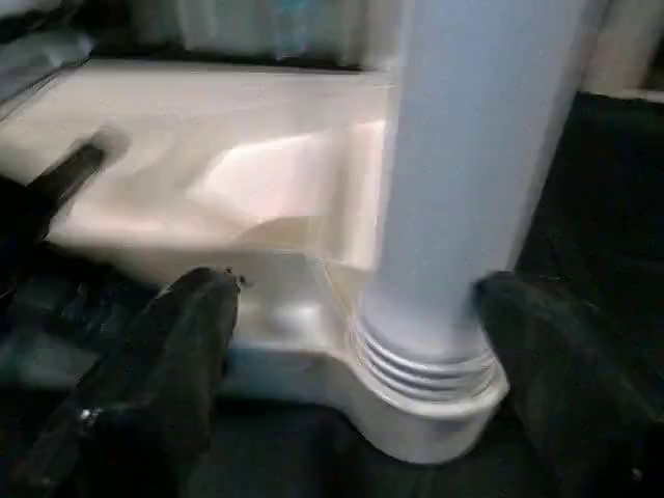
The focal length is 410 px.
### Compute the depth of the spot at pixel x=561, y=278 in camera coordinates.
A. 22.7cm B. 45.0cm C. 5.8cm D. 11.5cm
A

